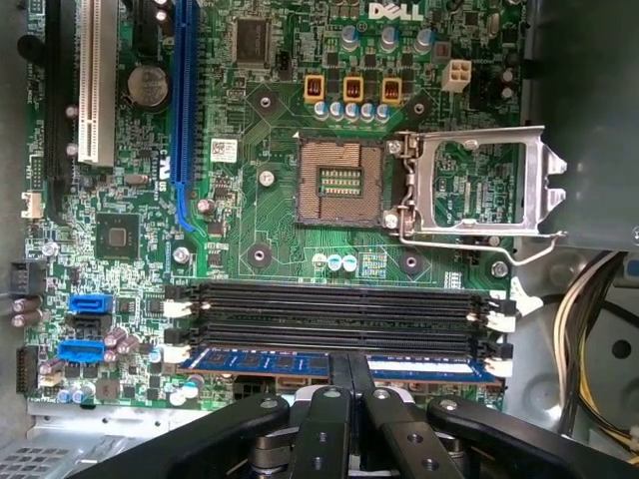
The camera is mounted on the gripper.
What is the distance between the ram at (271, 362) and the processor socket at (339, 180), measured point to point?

0.092 meters.

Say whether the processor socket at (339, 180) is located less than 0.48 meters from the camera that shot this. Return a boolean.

True

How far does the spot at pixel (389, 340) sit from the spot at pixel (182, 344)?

0.098 meters.

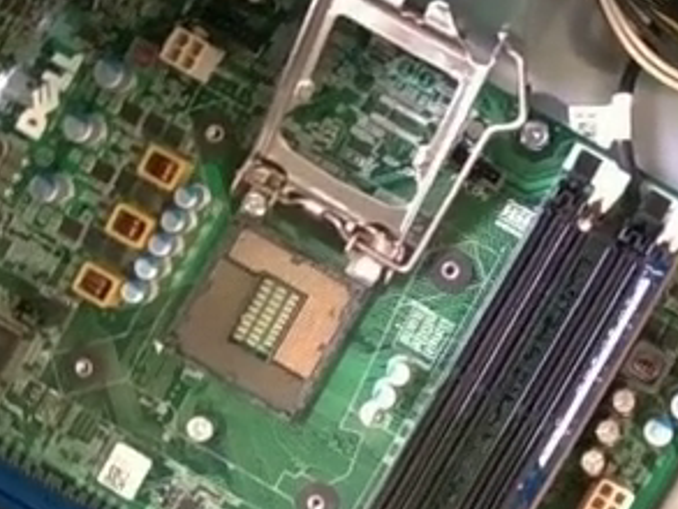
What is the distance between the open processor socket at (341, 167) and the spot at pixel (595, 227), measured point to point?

0.072 meters.

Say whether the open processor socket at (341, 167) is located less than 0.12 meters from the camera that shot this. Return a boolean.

False

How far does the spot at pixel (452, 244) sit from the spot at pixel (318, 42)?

0.064 meters.

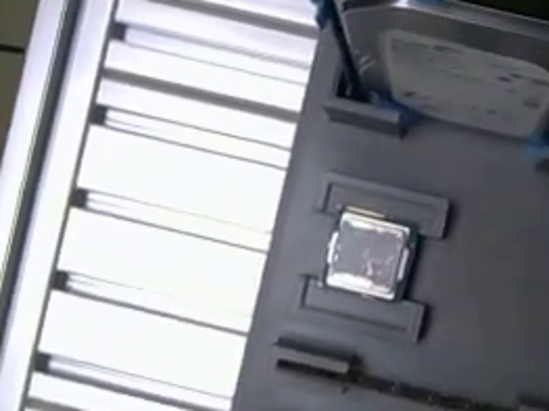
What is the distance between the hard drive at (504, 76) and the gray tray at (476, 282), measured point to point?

0.122 meters.

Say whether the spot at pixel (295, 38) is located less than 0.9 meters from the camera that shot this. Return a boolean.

True

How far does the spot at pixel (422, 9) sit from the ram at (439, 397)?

0.192 meters.

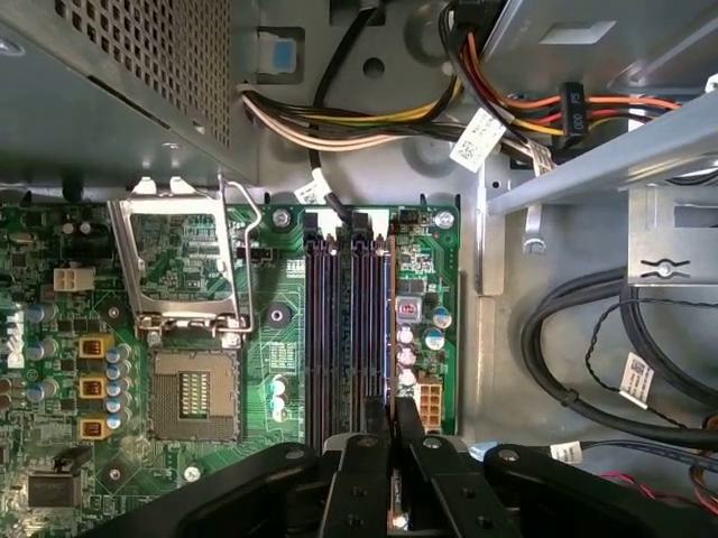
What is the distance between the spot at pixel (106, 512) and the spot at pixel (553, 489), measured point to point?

0.206 meters.

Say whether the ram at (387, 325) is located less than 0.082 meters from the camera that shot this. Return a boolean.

False

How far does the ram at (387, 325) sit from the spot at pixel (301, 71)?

0.124 meters.

